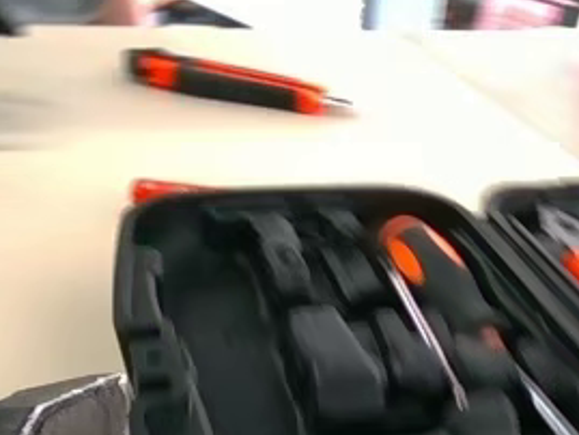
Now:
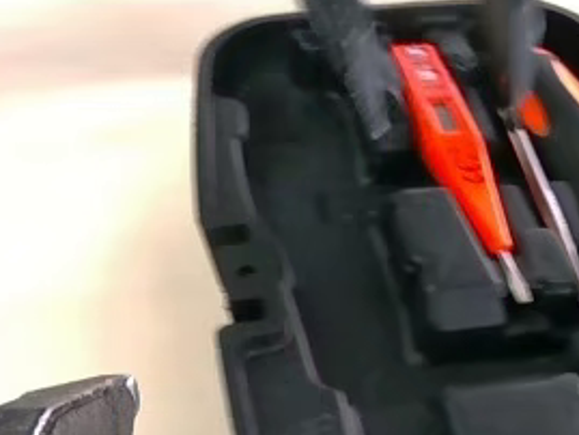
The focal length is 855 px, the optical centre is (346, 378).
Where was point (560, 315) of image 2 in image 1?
[432, 405]
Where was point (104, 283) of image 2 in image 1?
hidden
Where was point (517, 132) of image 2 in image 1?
[394, 273]
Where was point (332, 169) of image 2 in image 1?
[238, 305]
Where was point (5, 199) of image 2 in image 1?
out of view
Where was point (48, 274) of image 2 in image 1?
out of view
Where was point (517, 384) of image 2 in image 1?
out of view
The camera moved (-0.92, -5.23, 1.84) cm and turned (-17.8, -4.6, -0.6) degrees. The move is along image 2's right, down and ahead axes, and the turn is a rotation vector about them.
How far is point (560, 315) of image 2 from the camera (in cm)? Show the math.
Same point in image 1: (432, 405)
Lens distortion: small
With the camera's turn undone = (432, 405) rotated by (17.8, 4.6, 0.6) degrees = (509, 133)
Disparity in y = 133 - 315 = -182 px
Pixels from centre = 133 - 378 = -245 px
Depth = (focal length * move down - pixels from centre * move ahead) / disparity = (855 * (-5.23) - (-245) * 1.84) / (-182) = (-4471.65 - (-450.8)) / (-182) = -4020.85 / (-182) = 22.1 cm
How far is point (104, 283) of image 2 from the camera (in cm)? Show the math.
Same point in image 1: hidden, so can't triangulate
Depth by eye ≈ 24.5 cm
